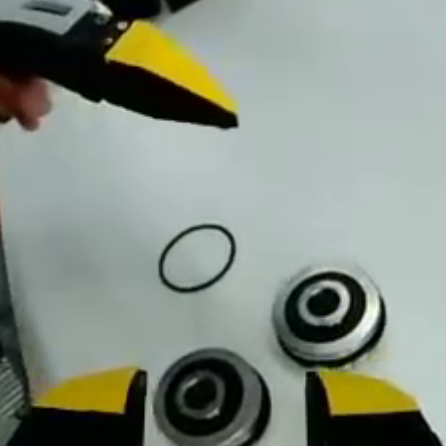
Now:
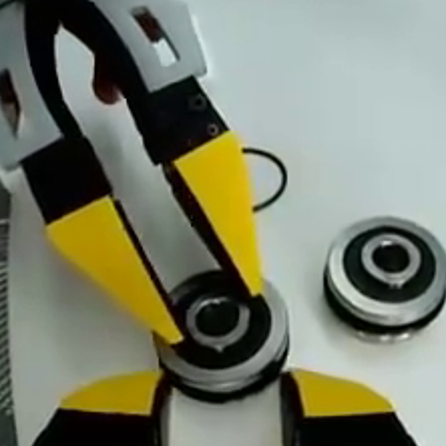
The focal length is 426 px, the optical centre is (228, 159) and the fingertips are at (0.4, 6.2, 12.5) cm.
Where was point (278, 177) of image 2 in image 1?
[227, 247]
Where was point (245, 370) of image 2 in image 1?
[234, 431]
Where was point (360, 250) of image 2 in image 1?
[296, 303]
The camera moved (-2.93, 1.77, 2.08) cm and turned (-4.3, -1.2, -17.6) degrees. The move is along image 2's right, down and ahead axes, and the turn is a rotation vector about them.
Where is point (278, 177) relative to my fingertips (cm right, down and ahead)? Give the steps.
In image 1: (227, 247)
Lens distortion: small
Corrected for the turn = (227, 247) rotated by (4.3, 1.2, 17.6) degrees = (214, 212)
Shift in x = 214 - 278 = -64 px
Pixels from centre = 214 - 228 = -14 px
Depth = (focal length × move right - pixels from centre × move ahead) / shift = (426 × (-2.93) - (-14) × 2.08) / (-64) = (-1248.18 - (-29.12)) / (-64) = -1219.06 / (-64) = 19.0 cm
Right of the camera = (x - centre x) × depth / focal length = (278 - 228) × 19.0 / 426 = 2.2 cm
Down from the camera = (y - centre y) × depth / focal length = (177 - 159) × 19.0 / 426 = 0.8 cm
From the fingertips = (right, down, depth) - fingertips = (2.2, 0.8, 19.0) - (0.4, 6.2, 12.5) = (1.8, -5.4, 6.5) cm
Would closing now pinch that exact spot? no
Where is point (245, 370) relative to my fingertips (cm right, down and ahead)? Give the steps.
In image 1: (234, 431)
Lens distortion: too large to triangulate
Depth ≈ 10.8 cm
Right of the camera ≈ 0.5 cm
Down from the camera ≈ 5.9 cm
From the fingertips = (right, down, depth) - fingertips = (0.5, 5.9, 10.8) - (0.4, 6.2, 12.5) = (0.1, -0.3, -1.7) cm
Would closing now pinch that exact spot? yes
